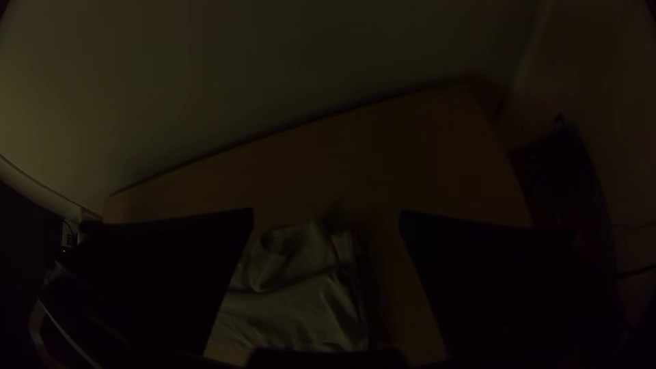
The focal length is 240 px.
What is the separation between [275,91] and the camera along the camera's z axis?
41.9 cm

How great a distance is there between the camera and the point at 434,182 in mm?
348

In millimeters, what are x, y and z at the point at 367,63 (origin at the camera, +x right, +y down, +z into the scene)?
(75, -168, 399)

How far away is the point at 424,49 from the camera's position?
1.268 ft

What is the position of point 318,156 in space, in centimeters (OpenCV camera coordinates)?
(-1.6, 0.0, 42.3)

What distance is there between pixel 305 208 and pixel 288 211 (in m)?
0.03

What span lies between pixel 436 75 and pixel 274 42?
0.34 metres

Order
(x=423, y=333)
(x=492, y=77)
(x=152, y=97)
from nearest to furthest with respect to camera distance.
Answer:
(x=423, y=333) → (x=152, y=97) → (x=492, y=77)

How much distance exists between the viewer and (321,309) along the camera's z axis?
0.30m

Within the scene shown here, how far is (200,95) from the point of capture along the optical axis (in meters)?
0.38

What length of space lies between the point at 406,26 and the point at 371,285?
0.42 meters

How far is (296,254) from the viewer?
0.34 metres

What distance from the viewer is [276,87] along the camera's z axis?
0.41 meters

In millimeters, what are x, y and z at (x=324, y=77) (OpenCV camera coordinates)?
(-3, -143, 413)

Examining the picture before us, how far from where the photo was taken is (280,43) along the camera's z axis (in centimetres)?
33.1

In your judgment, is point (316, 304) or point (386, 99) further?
point (386, 99)

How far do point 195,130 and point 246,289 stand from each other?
34.0cm

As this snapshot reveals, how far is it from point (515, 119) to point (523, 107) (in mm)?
69

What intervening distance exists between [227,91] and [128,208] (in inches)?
20.90

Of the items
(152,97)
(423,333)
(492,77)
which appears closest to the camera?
(423,333)

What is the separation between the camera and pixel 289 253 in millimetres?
344

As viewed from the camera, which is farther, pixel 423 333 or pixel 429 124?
pixel 429 124

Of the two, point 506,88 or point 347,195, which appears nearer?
point 347,195
